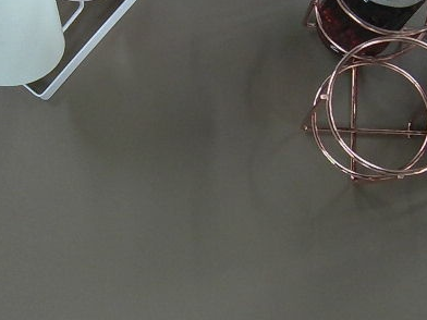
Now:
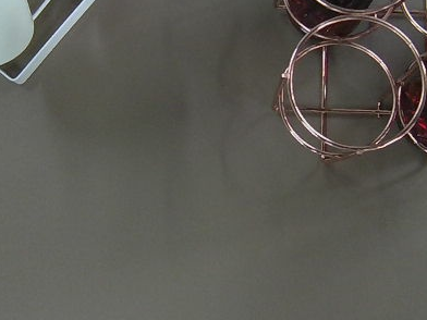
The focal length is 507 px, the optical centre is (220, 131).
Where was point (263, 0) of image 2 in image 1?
[291, 18]
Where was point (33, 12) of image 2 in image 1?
[62, 27]
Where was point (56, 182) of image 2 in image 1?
[80, 200]
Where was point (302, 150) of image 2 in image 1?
[331, 170]
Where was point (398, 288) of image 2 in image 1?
out of view
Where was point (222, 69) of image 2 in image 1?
[250, 86]
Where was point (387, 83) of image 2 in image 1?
[420, 103]
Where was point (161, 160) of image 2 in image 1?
[188, 179]
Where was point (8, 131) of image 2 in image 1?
[32, 147]
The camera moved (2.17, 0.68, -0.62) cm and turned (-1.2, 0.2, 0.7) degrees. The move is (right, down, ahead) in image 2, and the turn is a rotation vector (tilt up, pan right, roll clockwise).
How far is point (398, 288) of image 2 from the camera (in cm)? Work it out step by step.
Same point in image 1: out of view, so can't triangulate
Depth ~ 40.2 cm
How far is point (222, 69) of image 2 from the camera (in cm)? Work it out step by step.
Same point in image 1: (250, 86)
Lens distortion: small
With the camera's turn undone = (250, 86) rotated by (1.2, -0.2, -0.7) degrees = (248, 75)
Shift in x = 248 - 222 = 26 px
Pixels from centre = 248 - 220 = 28 px
Depth = (focal length * move right - pixels from centre * move ahead) / shift = (507 * 2.17 - 28 * (-0.62)) / 26 = (1100.19 - (-17.36)) / 26 = 1117.55 / 26 = 43.0 cm
